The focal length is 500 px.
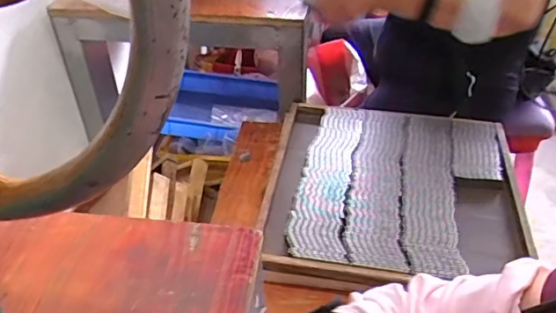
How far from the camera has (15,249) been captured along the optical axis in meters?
0.503

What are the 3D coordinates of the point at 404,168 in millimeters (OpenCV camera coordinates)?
(208, 20, 827)

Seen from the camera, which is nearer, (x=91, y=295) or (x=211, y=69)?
(x=91, y=295)

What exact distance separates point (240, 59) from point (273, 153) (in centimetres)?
70.6

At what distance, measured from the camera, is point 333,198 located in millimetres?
779

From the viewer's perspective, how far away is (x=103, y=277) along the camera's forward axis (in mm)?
477

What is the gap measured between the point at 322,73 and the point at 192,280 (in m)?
0.982

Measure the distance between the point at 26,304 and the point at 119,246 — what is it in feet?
0.310

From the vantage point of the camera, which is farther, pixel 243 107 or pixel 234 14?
pixel 243 107

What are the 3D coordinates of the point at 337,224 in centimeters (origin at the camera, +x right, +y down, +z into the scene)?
(8.7, 10.0, 73.7)

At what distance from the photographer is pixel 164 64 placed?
26.5 centimetres

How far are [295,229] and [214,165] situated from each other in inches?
21.88

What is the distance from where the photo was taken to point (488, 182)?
0.815m

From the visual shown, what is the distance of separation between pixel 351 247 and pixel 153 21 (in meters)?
0.524

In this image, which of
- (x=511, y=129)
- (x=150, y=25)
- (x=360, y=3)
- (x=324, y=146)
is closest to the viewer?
(x=150, y=25)

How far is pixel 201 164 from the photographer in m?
0.911

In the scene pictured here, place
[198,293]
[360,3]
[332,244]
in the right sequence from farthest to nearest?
[360,3] > [332,244] > [198,293]

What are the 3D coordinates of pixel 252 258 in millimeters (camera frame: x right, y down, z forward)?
(-25, 100, 493)

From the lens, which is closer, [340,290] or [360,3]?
[340,290]

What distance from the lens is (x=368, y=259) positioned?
68.9 cm

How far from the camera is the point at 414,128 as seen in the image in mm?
906

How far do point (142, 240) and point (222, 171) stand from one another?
74.7 cm

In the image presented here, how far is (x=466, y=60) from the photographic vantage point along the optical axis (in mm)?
938
